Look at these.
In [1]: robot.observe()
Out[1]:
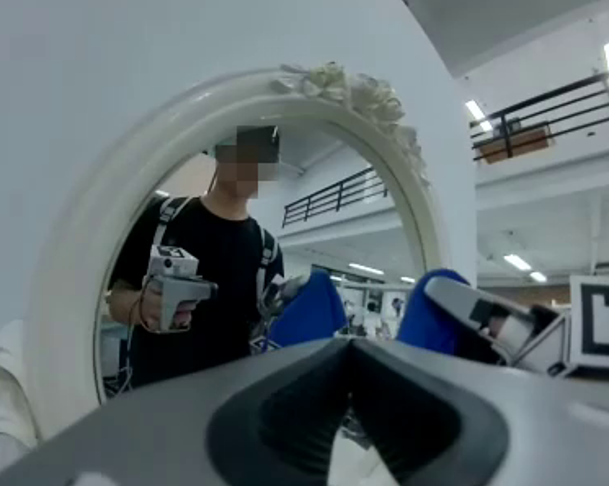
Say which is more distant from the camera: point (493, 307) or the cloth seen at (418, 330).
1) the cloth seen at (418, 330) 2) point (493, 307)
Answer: 1
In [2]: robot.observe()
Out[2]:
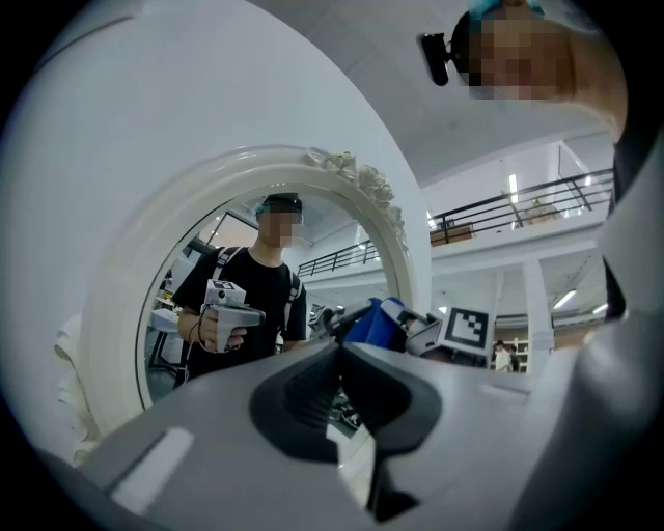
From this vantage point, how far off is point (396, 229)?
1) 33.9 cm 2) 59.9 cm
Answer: 1
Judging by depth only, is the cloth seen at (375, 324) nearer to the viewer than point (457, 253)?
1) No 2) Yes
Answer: 2
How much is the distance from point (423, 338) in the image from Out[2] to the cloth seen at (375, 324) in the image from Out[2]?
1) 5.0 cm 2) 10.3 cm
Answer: 2
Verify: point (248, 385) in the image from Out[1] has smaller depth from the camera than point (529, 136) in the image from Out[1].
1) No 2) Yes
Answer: 2
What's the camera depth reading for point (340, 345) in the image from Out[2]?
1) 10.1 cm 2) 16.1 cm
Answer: 1
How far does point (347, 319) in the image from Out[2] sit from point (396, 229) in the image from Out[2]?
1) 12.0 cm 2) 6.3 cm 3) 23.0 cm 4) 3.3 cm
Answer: 3
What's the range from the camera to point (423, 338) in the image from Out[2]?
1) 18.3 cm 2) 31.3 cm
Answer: 1
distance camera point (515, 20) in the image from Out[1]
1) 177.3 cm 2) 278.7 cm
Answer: 1
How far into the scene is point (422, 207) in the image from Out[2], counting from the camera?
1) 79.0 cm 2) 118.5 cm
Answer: 1
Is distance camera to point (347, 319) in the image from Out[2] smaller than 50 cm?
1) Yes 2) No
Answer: 1
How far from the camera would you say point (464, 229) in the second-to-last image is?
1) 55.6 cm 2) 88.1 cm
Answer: 1
